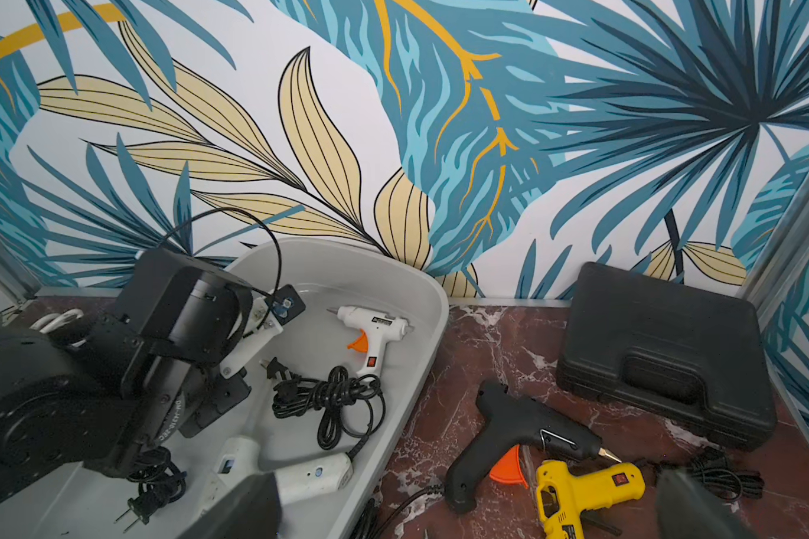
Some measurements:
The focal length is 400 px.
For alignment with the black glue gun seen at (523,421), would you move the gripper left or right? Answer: right
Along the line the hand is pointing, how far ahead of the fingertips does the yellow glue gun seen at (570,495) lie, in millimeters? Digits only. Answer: 210
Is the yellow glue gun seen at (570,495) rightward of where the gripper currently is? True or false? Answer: true
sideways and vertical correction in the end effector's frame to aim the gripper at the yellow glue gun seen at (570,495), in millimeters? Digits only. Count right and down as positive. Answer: (108, 294)
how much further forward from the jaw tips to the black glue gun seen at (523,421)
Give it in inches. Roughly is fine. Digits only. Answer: 11
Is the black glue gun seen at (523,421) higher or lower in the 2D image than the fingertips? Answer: higher
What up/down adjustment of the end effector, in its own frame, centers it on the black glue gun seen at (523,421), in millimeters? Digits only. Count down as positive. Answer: 267
